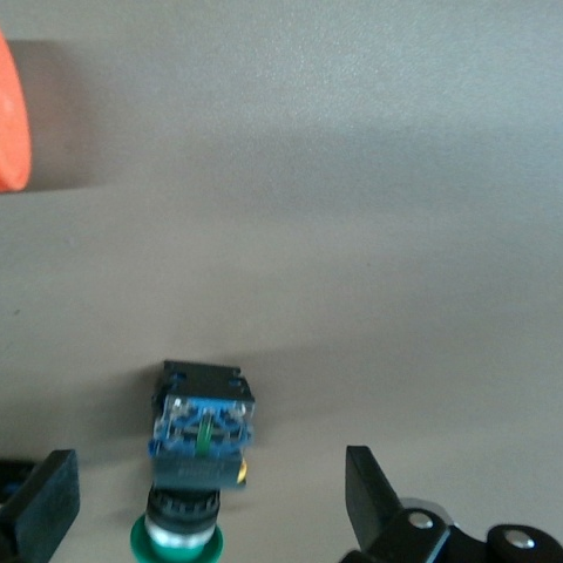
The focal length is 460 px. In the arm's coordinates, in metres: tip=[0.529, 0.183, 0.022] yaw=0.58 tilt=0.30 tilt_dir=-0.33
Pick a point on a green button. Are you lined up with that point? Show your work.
Green button: at (197, 445)
Spot straight below the gripper: (213, 450)
Gap right in the image ≈ -0.006 m
Gap up in the image ≈ 0.002 m
Image right, in the arm's axes = (cos(yaw), sin(yaw)) = (cos(0.58), sin(0.58)) = (0.836, 0.548)
Image up, in the arm's axes = (-sin(yaw), cos(yaw)) = (-0.548, 0.836)
Move = gap right × image right + gap up × image up = -0.006 × (0.836, 0.548) + 0.002 × (-0.548, 0.836) = (-0.006, -0.002) m
Goal = tip + move = (0.529, 0.183) + (-0.006, -0.002) = (0.523, 0.181) m
Distance to move = √((-0.006)² + (-0.002)²) = 0.006 m
Lined up (within 0.02 m)? 0.006 < 0.02, so yes
